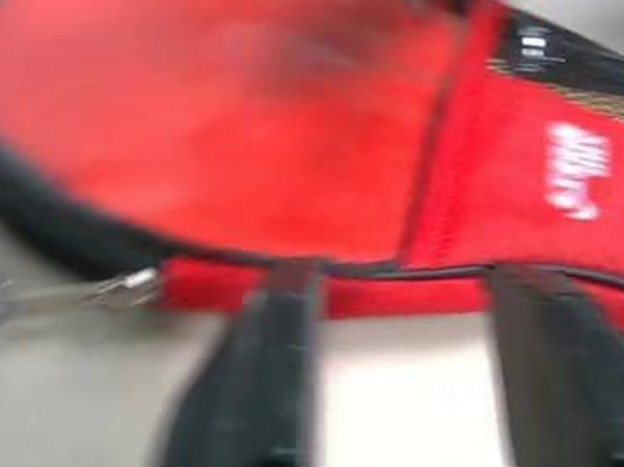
Query: Which sits in front relative to the camera, point [380, 59] or point [611, 404]?
Result: point [611, 404]
Query: What distance is point [296, 19] from the camera at, in centimetres?
Result: 22.3
Query: I need to know which is nearer the camera, point [508, 358] or point [542, 89].
Result: point [508, 358]
Query: what is distance of point [587, 313] to the camera
Give it in centimetres.
Result: 7.7
Query: Estimate the distance between the camera and point [384, 68]. Give it in centimetres.
Result: 21.2
Query: What distance separates point [542, 89] from point [611, 404], in centimetres?
Result: 16.5
